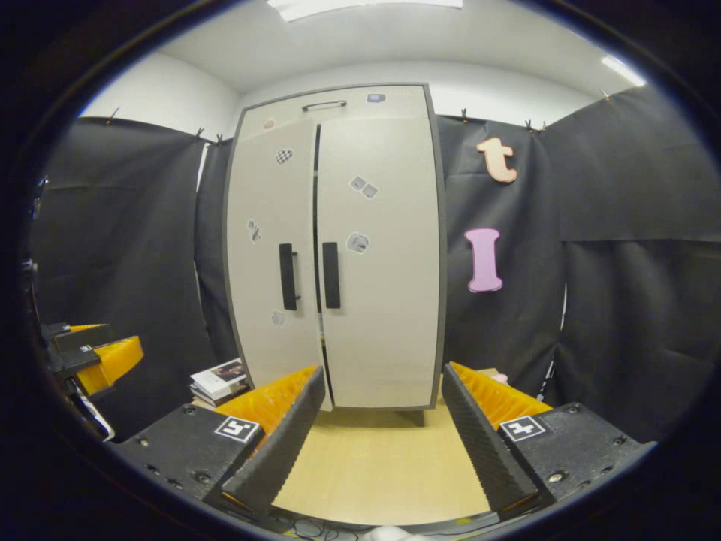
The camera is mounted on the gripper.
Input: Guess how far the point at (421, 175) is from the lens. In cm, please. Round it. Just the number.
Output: 45
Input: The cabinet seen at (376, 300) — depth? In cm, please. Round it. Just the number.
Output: 48
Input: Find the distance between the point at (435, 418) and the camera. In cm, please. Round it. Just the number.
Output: 56
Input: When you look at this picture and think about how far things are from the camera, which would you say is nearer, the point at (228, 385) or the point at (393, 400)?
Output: point at (393, 400)
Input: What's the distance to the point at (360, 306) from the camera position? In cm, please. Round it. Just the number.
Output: 48
